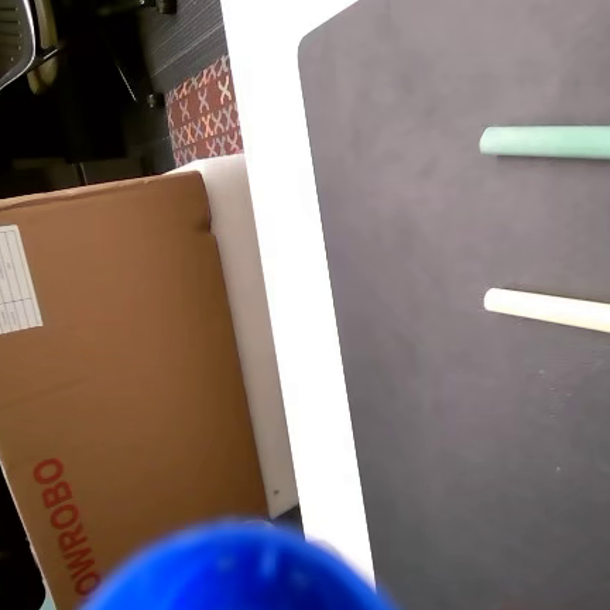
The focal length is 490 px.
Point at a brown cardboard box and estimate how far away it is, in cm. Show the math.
Pixel: (106, 398)
Edge pixels: (50, 194), (180, 526)
Apparent span = √((180 - 50)² + (526 - 194)²) = 357 px
Actual span ≈ 33.0 cm
Depth = focal length × actual span / apparent span = 490 × 33.0 / 357 = 45.3 cm
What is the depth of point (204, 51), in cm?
139.0
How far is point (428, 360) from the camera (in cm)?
25.1
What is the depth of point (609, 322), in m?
0.167
